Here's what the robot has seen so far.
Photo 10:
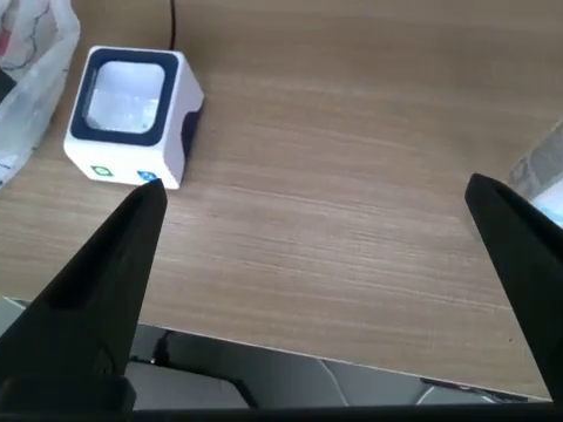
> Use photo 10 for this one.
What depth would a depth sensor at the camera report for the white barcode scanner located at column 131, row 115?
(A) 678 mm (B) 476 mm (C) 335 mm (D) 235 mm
C
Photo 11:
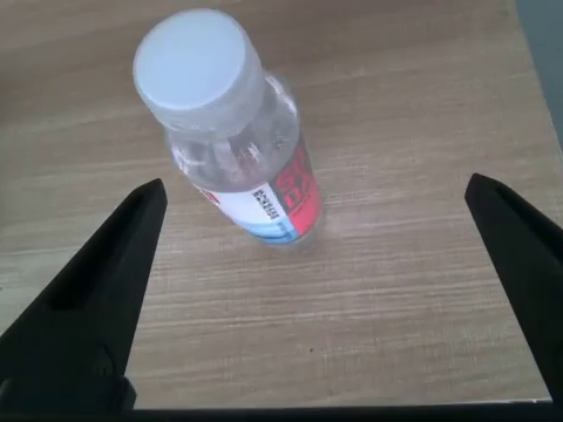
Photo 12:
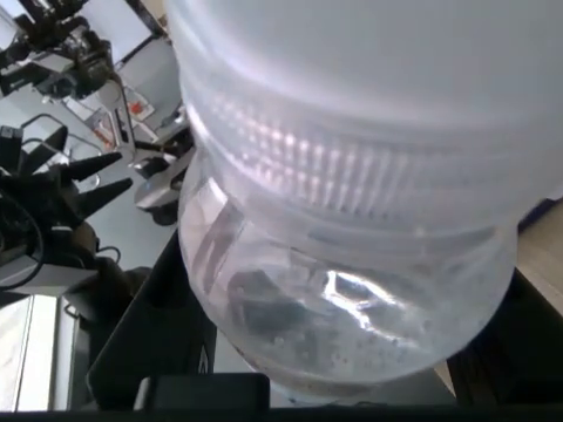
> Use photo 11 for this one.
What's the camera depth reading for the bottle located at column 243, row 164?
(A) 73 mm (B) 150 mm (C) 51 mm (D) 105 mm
B
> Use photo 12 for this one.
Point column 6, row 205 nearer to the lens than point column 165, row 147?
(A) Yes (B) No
A
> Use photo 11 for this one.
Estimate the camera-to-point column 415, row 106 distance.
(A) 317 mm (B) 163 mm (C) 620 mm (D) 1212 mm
A
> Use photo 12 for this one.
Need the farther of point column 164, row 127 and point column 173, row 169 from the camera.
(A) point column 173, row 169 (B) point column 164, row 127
B
